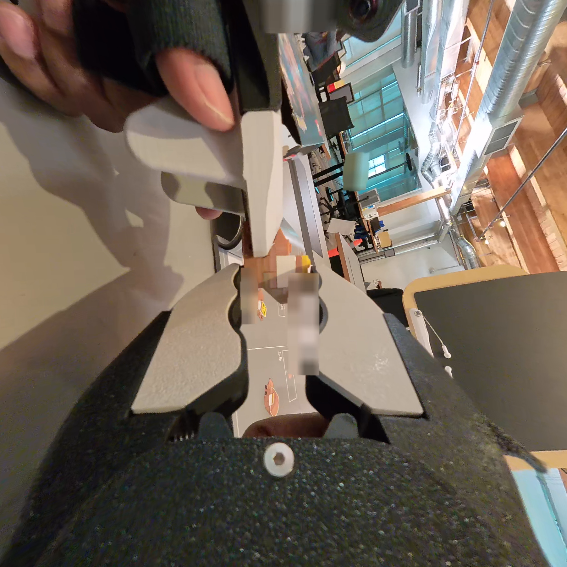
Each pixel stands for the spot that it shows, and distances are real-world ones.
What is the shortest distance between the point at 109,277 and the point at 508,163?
5.983 meters

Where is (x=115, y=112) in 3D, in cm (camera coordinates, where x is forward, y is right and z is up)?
(12.0, -8.1, 8.2)

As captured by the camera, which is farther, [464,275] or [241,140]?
[464,275]

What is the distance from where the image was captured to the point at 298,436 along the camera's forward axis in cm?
9.9

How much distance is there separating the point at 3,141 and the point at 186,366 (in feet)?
0.437

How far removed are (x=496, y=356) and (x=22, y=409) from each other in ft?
1.998

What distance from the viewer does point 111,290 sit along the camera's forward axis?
134 mm

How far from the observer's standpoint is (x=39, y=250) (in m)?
0.110

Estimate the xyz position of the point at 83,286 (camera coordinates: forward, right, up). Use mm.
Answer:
(122, -99, -1)

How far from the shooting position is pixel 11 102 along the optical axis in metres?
0.114

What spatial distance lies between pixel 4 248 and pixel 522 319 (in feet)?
2.200

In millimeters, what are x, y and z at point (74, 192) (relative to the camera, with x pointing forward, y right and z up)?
(129, -109, 47)

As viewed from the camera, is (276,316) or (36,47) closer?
(36,47)

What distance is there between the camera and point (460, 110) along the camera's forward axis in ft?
16.466

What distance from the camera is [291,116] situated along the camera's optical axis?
31.5 centimetres

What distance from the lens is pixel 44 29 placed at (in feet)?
0.315

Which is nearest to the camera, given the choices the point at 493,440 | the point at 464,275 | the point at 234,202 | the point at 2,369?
the point at 493,440

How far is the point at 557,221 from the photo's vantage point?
346.6 centimetres

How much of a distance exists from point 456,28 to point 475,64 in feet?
2.874

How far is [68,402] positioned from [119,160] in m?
0.141

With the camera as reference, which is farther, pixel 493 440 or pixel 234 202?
pixel 234 202

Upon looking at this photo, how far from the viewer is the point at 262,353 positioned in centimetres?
25.0

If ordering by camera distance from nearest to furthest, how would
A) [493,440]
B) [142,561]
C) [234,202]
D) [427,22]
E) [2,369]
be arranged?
[142,561], [493,440], [2,369], [234,202], [427,22]
